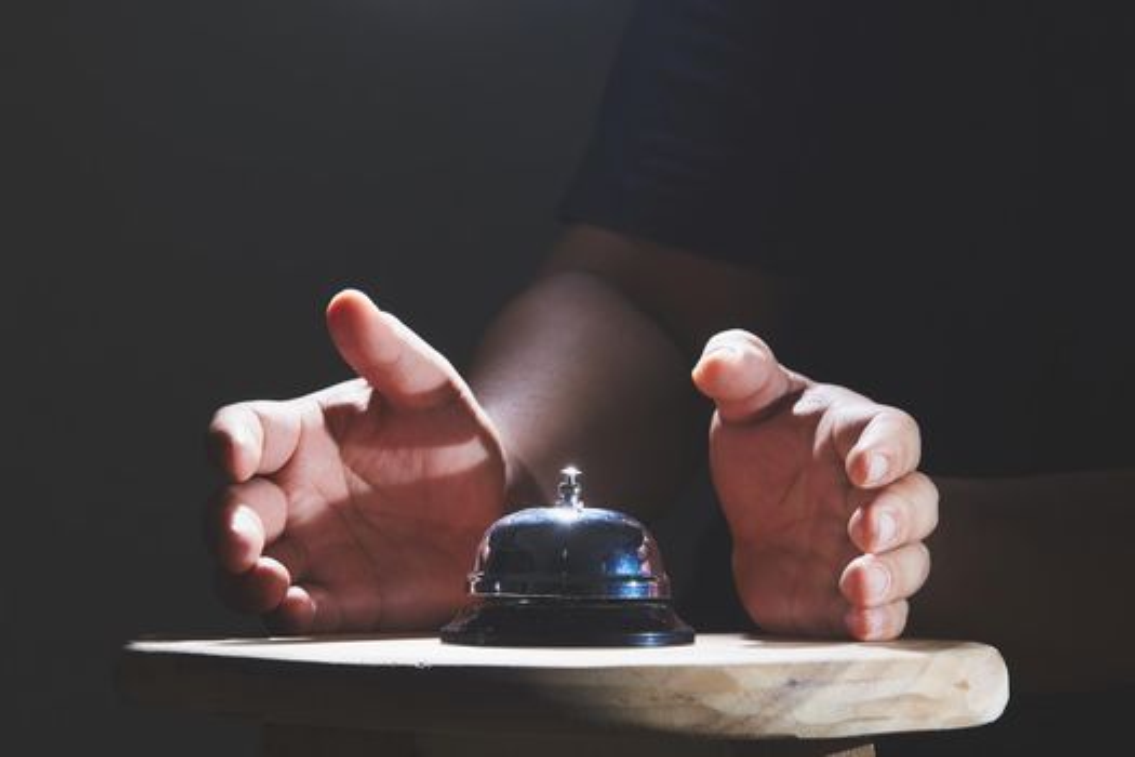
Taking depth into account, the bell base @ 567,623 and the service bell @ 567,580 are seventeen millimetres apart.
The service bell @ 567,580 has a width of sixty-eight millimetres.
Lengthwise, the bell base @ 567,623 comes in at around eighty-four millimetres.
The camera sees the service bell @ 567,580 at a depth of eight hundred seventy-nine millimetres.
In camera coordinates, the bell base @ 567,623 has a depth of eight hundred sixty-eight millimetres.
